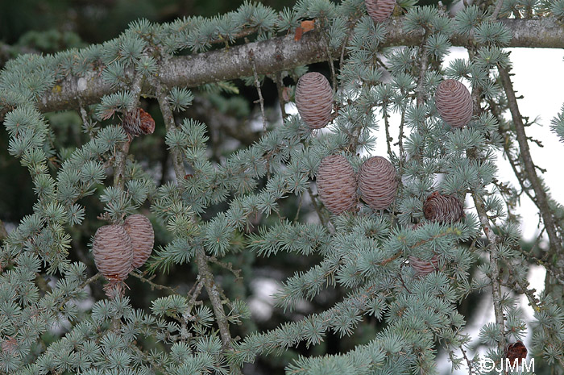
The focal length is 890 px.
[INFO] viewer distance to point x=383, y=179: 108.1 cm
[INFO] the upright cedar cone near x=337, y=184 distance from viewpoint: 110.4 cm
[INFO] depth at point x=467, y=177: 105.1 cm
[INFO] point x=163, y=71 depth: 131.7 cm
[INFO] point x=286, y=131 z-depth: 121.2 cm
